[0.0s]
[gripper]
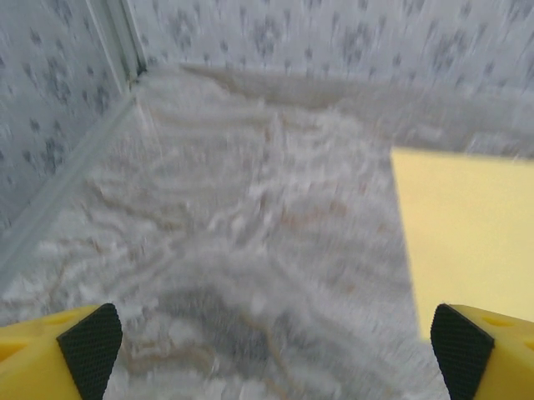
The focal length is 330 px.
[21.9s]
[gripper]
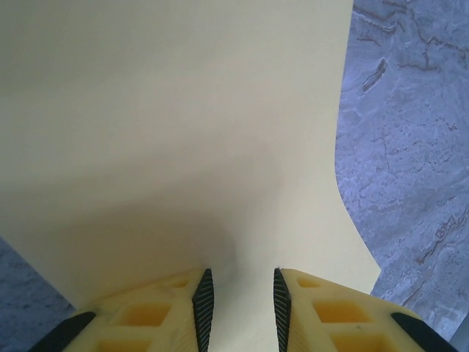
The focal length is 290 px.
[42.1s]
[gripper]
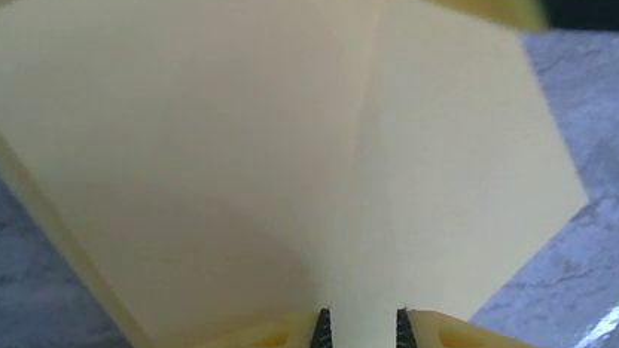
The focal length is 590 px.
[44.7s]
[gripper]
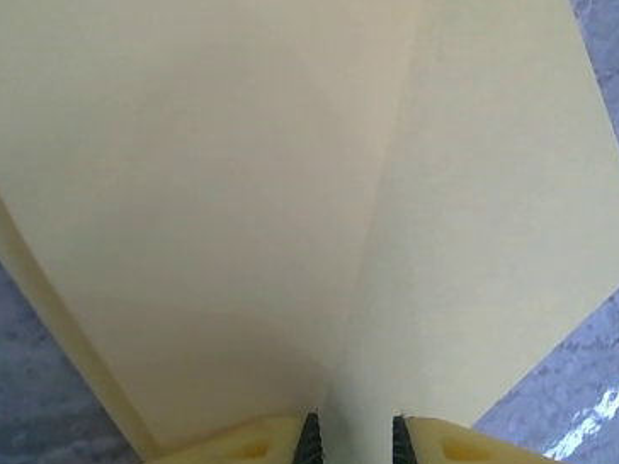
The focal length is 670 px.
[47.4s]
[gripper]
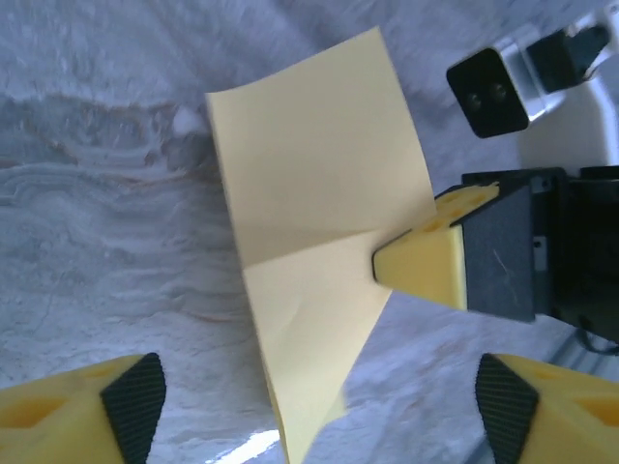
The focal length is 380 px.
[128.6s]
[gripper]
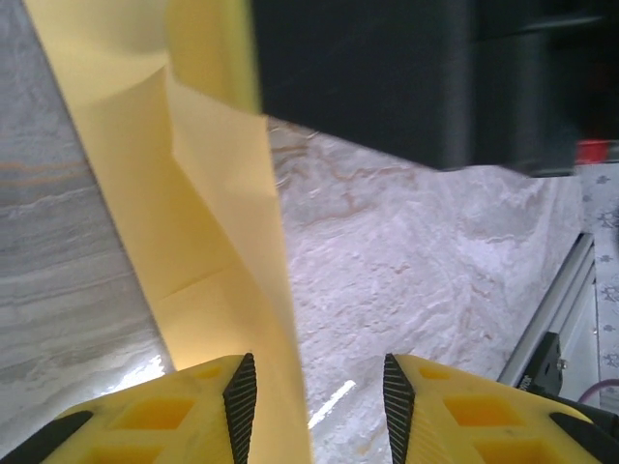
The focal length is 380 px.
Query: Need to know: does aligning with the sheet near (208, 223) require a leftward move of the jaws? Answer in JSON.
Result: {"value": true}
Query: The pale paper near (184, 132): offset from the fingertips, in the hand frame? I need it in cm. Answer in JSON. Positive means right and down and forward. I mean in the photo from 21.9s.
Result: {"right_cm": -1.8, "down_cm": -4.6, "forward_cm": 1.6}
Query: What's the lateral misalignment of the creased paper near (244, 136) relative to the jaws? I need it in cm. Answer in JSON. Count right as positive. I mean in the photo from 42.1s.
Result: {"right_cm": -2.0}
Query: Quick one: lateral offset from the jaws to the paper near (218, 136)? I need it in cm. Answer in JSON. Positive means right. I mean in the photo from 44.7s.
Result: {"right_cm": -1.8}
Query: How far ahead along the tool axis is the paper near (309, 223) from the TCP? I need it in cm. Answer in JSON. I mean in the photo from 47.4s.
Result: {"value_cm": 8.5}
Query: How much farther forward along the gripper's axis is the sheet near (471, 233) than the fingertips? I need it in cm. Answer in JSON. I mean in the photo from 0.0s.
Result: {"value_cm": 16.3}
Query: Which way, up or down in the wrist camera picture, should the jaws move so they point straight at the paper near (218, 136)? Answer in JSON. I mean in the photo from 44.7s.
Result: {"value": "up"}
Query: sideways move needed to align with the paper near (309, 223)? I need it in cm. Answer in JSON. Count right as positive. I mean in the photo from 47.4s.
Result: {"right_cm": -0.4}
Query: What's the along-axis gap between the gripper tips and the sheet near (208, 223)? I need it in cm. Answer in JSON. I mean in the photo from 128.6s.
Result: {"value_cm": 4.1}
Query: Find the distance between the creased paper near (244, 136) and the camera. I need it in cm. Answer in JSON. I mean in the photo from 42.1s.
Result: {"value_cm": 9.9}
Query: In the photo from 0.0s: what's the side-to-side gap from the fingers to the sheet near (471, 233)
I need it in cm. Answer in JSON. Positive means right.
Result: {"right_cm": 16.3}
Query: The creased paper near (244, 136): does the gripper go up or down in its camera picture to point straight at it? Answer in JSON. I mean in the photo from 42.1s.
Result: {"value": "up"}
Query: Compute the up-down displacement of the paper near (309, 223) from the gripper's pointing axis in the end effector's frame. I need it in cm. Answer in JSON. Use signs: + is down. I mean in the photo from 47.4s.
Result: {"down_cm": -0.3}
